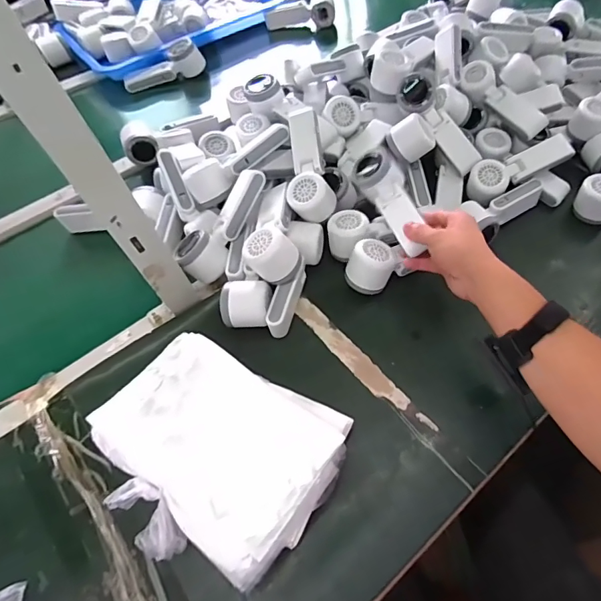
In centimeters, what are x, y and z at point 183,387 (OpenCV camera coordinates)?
(-12.0, 9.4, 51.0)

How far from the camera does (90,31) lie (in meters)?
1.05

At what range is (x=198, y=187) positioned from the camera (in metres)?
0.67

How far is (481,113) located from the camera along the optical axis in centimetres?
68.7

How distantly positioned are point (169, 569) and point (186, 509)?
70 mm

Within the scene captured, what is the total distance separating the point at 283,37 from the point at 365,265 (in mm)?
825

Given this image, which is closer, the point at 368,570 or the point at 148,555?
the point at 368,570

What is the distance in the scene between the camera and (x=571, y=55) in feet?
2.35

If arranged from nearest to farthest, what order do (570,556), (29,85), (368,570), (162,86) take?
1. (29,85)
2. (368,570)
3. (570,556)
4. (162,86)

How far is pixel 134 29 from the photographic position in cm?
98.8

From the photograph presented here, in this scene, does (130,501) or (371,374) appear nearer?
(130,501)

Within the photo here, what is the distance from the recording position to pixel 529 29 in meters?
0.72

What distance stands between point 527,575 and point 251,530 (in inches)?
15.39

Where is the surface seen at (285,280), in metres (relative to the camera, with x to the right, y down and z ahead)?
(-0.013, -0.026, 0.570)

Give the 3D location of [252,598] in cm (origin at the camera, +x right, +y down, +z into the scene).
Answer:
(-4.0, 27.7, 42.7)

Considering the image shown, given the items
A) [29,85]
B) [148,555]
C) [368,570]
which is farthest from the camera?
[148,555]

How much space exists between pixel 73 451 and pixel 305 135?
487 mm

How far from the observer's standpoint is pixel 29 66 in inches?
14.57

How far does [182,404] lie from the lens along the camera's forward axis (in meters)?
0.50

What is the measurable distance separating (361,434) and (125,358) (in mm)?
305

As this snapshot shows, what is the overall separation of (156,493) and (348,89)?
28.13 inches

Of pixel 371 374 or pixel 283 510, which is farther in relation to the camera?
pixel 371 374

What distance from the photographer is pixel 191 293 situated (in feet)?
2.05
